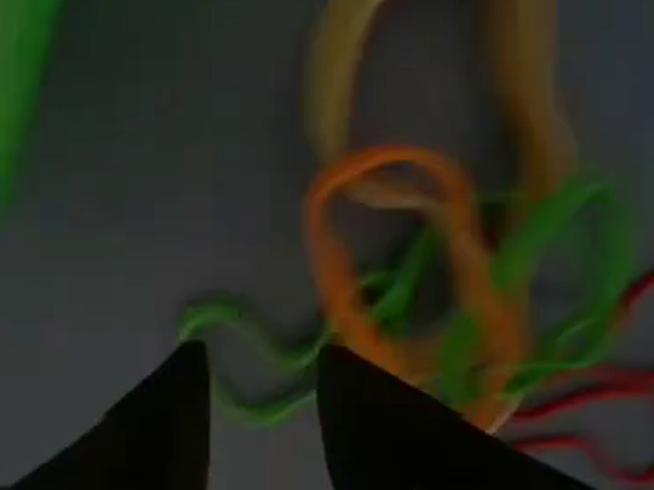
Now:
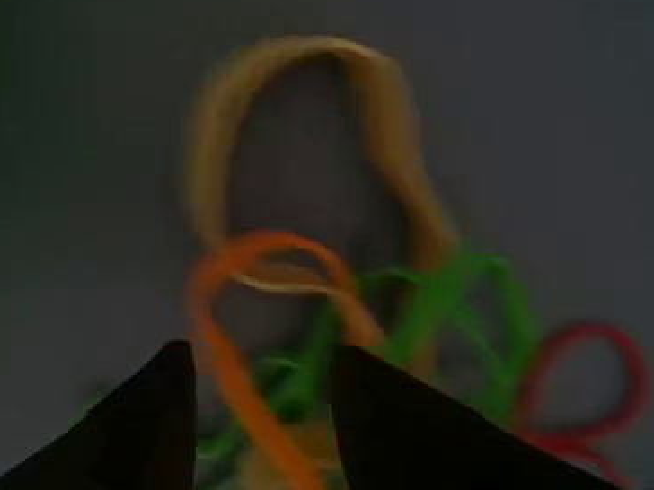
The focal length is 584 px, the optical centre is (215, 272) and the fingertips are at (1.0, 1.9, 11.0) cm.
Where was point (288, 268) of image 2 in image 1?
[400, 185]
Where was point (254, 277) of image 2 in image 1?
[365, 193]
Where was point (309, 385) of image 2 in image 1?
[403, 302]
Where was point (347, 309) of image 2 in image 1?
[453, 229]
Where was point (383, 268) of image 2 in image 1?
[491, 191]
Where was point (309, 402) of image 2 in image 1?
[399, 321]
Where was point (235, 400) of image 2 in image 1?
[336, 311]
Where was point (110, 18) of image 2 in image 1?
out of view
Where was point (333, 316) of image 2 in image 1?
[435, 237]
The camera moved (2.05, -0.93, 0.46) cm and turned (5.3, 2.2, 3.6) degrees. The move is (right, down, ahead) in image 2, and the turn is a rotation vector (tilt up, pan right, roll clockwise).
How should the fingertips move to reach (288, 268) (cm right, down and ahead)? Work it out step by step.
Same point in image 1: (400, 185)
Lens distortion: small
With the camera's turn undone = (400, 185) rotated by (-5.3, -2.2, -3.6) degrees = (370, 230)
Shift in x = 370 − 288 = 82 px
Pixels from centre = 370 − 215 = 155 px
Depth = (focal length × move right − pixels from centre × move ahead) ÷ shift = (584 × 2.05 − 155 × 0.46) ÷ 82 = (1197.2 − 71.3) ÷ 82 = 1125.9 ÷ 82 = 13.7 cm
Right of the camera = (x − centre x) × depth ÷ focal length = (288 − 215) × 13.7 ÷ 584 = 1.7 cm
Down from the camera = (y − centre y) × depth ÷ focal length = (268 − 272) × 13.7 ÷ 584 = -0.1 cm
Offset = (right, down, depth) − fingertips = (1.7, -0.1, 13.7) − (1.0, 1.9, 11.0) = (0.7, -2.0, 2.7) cm
If I closed now, would that point be between the fingertips? no
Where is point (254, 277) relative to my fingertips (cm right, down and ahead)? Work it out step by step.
Same point in image 1: (365, 193)
Lens distortion: small
With the camera's turn undone = (365, 193) rotated by (-5.3, -2.2, -3.6) degrees = (337, 240)
Shift in x = 337 − 254 = 83 px
Pixels from centre = 337 − 215 = 122 px
Depth = (focal length × move right − pixels from centre × move ahead) ÷ shift = (584 × 2.05 − 122 × 0.46) ÷ 83 = (1197.2 − 56.12) ÷ 83 = 1141.08 ÷ 83 = 13.7 cm
Right of the camera = (x − centre x) × depth ÷ focal length = (254 − 215) × 13.7 ÷ 584 = 0.9 cm
Down from the camera = (y − centre y) × depth ÷ focal length = (277 − 272) × 13.7 ÷ 584 = 0.1 cm
Offset = (right, down, depth) − fingertips = (0.9, 0.1, 13.7) − (1.0, 1.9, 11.0) = (-0.1, -1.8, 2.7) cm
If I closed now, would that point be between the fingertips? no
